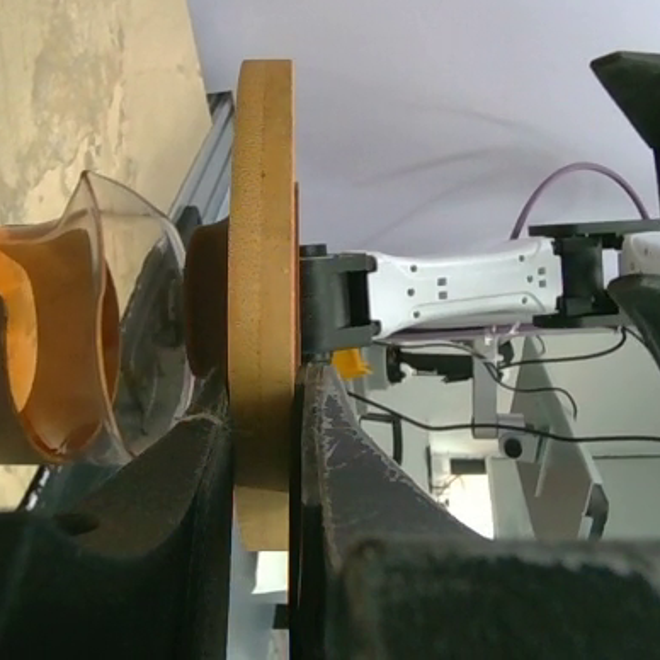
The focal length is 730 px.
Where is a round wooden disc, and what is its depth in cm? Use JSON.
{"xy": [262, 369], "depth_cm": 12.8}
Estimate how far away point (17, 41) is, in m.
0.379
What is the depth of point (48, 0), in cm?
41.4
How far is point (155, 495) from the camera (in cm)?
8.3
